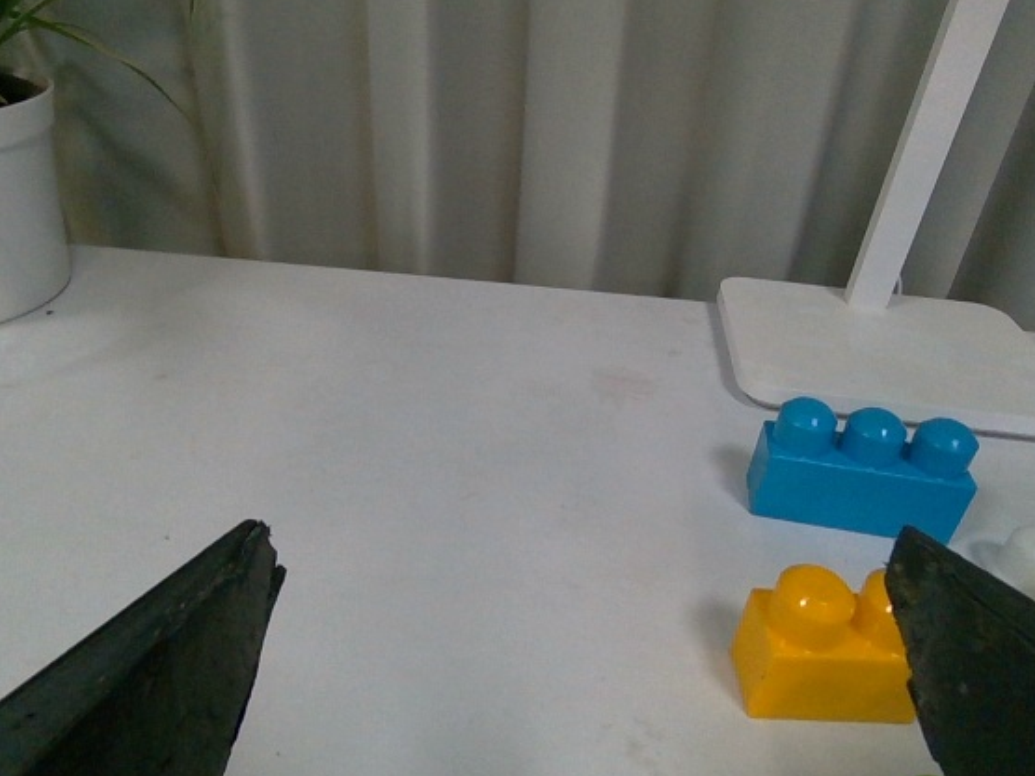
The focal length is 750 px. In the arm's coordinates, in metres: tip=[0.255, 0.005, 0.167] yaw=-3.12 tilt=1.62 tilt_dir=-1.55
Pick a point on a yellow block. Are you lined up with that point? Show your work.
Yellow block: pixel (814, 646)
Where the gripper would land if lowered straight down: below the image
Offset right in the image: about 0.106 m
Offset up in the image: about 0.115 m
Image right, in the arm's axes = (cos(yaw), sin(yaw)) = (cos(-3.12), sin(-3.12)) = (-1.000, -0.022)
Image up, in the arm's axes = (-sin(yaw), cos(yaw)) = (0.022, -1.000)
Move = offset right * image right + offset up * image up = 0.106 * (-1.000, -0.022) + 0.115 * (0.022, -1.000) = (-0.103, -0.117) m
Goal = tip + move = (0.255, 0.005) + (-0.103, -0.117) = (0.152, -0.112) m
Distance to move = sqrt((-0.103)^2 + (-0.117)^2) = 0.156 m
Lined up (within 0.02 m)? 0.156 >= 0.02, so no
